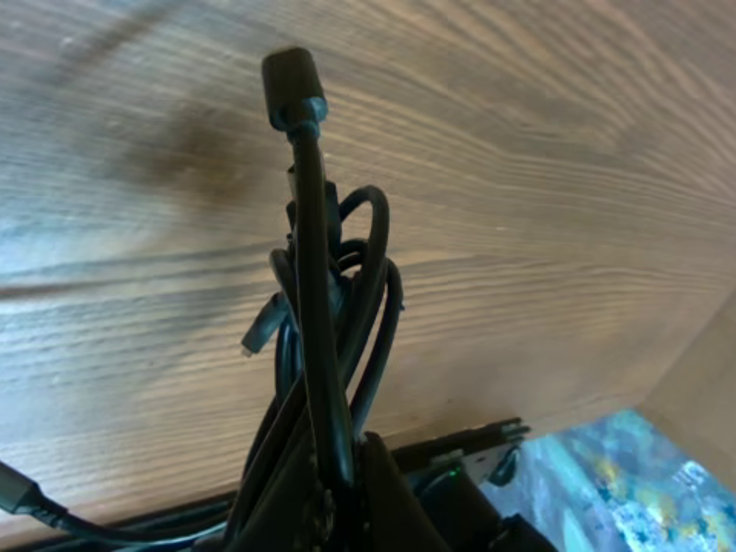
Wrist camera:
what is distance of the spot at (716, 400) to the camera
Report lengths in inches. No need to be exact. Reply in plain English.
Roughly 31 inches.

Distance between the spot at (78, 68) and the spot at (195, 499) please
Report lengths in inches. No need to be exact. Reply in plain English.
~11 inches

Is the spot at (155, 384) further away from the camera than the spot at (78, 68)?
Yes

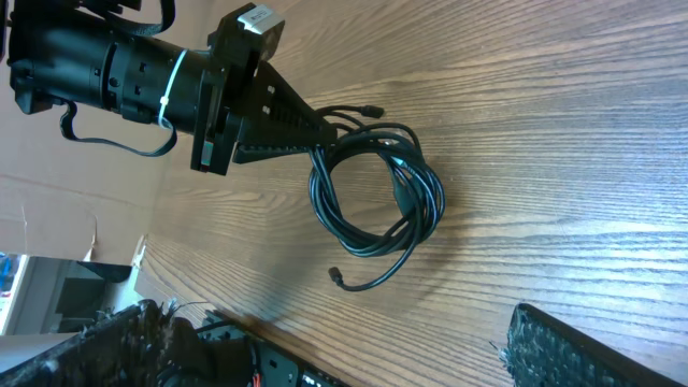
what is distance of the spot at (100, 363) to the camera
Report lengths in inches. No need to be exact. Reply in plain English.
Roughly 3 inches.

Distance between the spot at (132, 86) and the spot at (273, 101) please
Report lengths in inches. No need to be exact. Reply in plain English.
~4 inches

Is the spot at (273, 101) further away from the camera than the spot at (318, 244)?
No

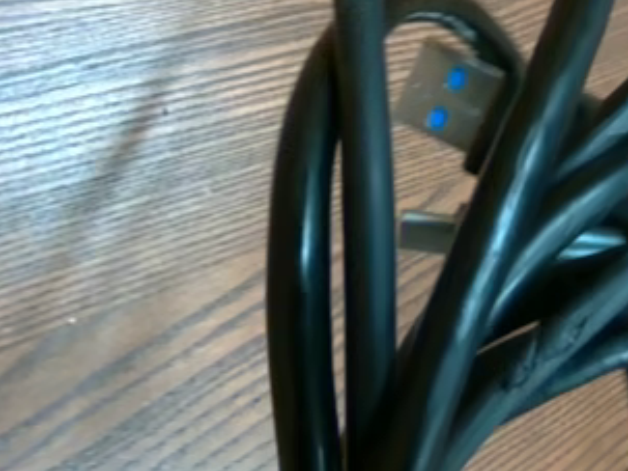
what is distance of the spot at (255, 279) to the camera
Report lengths in inches. No need to be exact. Reply in plain English.
Roughly 11 inches.

Distance between the spot at (179, 181) and the spot at (81, 7) please
Report lengths in inches. No need to be exact. Reply in plain English.
~3 inches

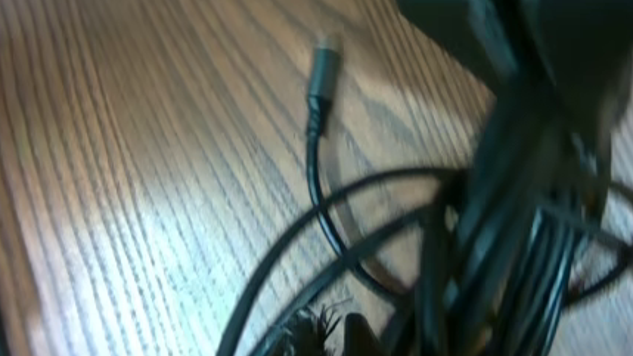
what is distance of the spot at (213, 2) to the camera
Report lengths in inches. No need to be exact. Reply in plain English.
Roughly 8 inches.

Distance between the spot at (438, 141) and the spot at (62, 309) please
Report lengths in inches. No need to be exact. Reply in plain English.
~7 inches

